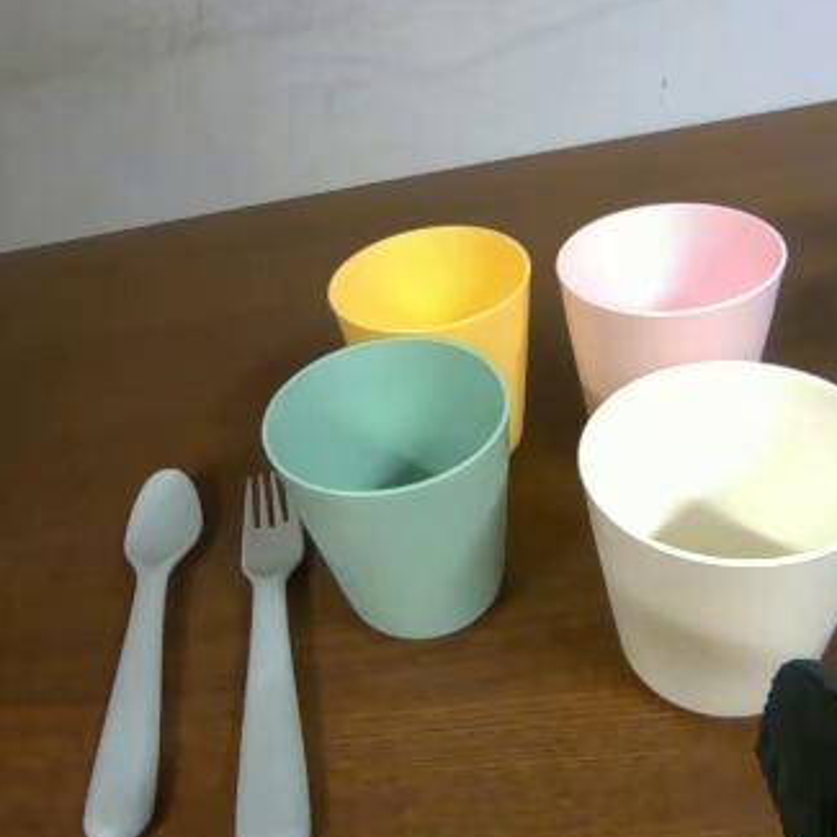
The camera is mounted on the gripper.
Q: how much do we shift the wrist sideways to center the fingers on the grey plastic fork
(A) left by 1 inch
(B) right by 1 inch
A: A
Q: how far is the spoon at <168, 518> away from the gripper tips
(A) 23 inches
(B) 11 inches
A: B
Q: What vertical jog, in the gripper's frame, puts the fingertips in line with the grey plastic fork?
(A) up by 6 inches
(B) down by 6 inches
A: B
